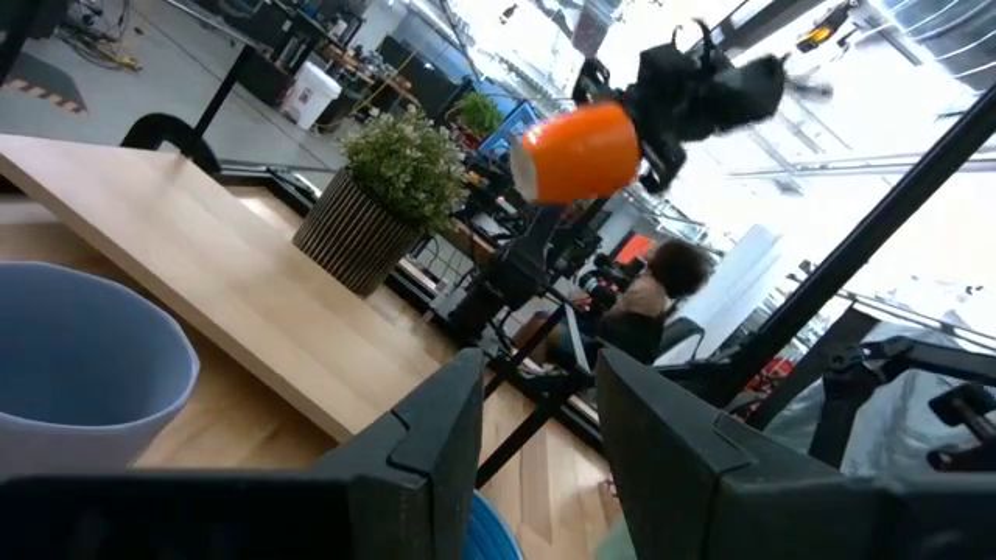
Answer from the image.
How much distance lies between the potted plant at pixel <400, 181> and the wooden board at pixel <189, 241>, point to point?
260mm
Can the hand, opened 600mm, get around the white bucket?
yes
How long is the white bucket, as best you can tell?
421mm
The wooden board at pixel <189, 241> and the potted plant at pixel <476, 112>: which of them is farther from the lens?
the potted plant
